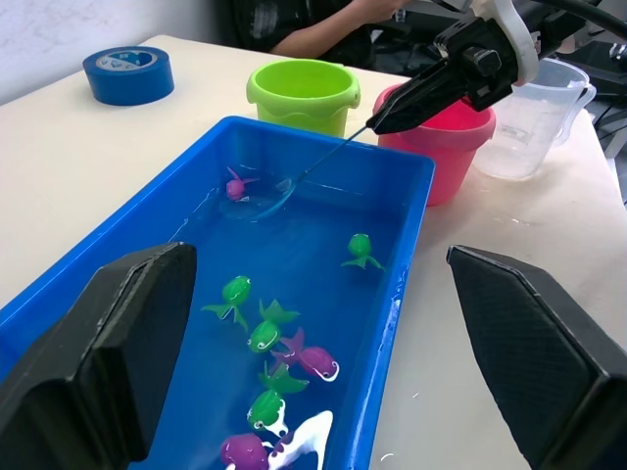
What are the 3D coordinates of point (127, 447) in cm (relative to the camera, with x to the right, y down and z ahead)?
(-3.1, 3.6, 6.4)

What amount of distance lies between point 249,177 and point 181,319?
0.981ft

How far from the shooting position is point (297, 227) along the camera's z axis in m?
0.338

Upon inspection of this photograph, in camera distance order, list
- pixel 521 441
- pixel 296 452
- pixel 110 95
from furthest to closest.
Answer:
pixel 110 95
pixel 296 452
pixel 521 441

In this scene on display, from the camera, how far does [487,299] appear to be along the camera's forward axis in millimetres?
80

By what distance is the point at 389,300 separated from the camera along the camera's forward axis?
8.15 inches

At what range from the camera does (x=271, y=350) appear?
240 millimetres

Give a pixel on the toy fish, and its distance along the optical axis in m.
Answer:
[257, 336], 0.237 m

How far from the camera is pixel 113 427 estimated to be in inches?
2.38

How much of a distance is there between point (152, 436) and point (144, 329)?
0.021 metres

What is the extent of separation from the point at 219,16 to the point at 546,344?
1.019 metres

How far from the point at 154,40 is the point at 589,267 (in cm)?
82.9

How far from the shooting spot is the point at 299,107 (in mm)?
361

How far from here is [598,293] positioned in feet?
1.060

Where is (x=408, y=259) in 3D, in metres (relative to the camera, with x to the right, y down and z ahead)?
(0.057, 0.015, 0.230)

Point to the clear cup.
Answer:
(534,117)

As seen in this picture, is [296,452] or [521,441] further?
[296,452]

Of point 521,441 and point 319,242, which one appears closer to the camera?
point 521,441

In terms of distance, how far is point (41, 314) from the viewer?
0.671ft
